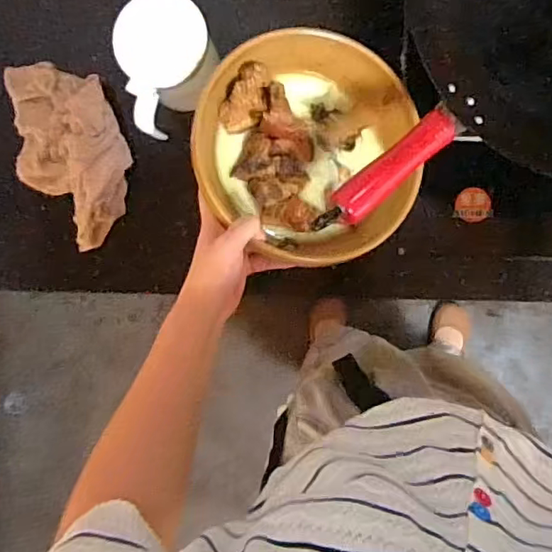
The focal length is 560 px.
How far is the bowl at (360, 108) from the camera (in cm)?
55.6
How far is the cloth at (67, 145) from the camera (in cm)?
65.9
